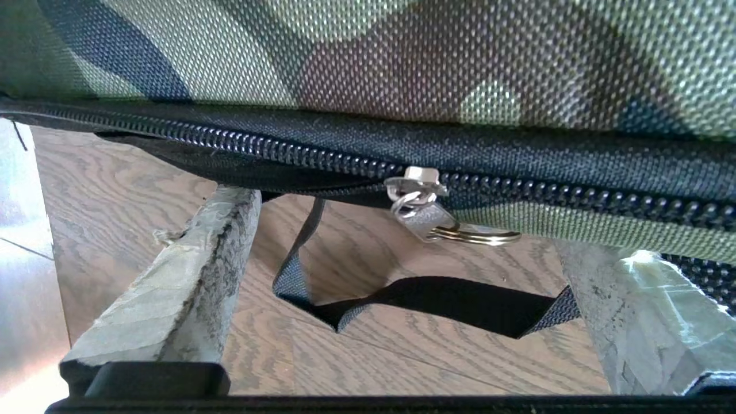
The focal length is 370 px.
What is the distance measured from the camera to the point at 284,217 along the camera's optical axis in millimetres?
297

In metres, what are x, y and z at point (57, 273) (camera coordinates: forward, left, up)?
(0.537, 0.455, -0.091)

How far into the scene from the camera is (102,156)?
1.371 ft

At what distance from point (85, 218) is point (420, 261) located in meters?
0.45

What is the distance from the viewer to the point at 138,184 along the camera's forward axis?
393mm

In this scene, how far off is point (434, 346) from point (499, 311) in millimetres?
62

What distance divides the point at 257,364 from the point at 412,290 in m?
0.20

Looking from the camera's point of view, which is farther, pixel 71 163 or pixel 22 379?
pixel 22 379

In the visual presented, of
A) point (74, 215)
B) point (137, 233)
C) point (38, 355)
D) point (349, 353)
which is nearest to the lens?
point (349, 353)

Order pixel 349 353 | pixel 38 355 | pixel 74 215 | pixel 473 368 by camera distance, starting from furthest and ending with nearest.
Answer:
pixel 38 355 > pixel 74 215 > pixel 349 353 > pixel 473 368

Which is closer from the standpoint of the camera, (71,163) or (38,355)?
(71,163)

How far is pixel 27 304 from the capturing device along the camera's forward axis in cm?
60.7

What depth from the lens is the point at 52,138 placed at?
18.49 inches

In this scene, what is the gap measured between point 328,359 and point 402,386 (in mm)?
67

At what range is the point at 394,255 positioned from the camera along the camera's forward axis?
0.25 metres

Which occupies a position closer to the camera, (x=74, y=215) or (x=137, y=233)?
(x=137, y=233)

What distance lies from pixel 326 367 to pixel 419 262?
0.435ft

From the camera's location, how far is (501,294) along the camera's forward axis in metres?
0.21

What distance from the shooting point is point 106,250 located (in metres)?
0.46

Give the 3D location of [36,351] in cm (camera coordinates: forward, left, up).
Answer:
(62.5, 56.3, -23.6)

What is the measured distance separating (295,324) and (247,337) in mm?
68

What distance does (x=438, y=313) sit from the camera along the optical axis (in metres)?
0.23

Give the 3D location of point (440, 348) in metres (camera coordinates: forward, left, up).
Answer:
(0.250, -0.047, -0.092)
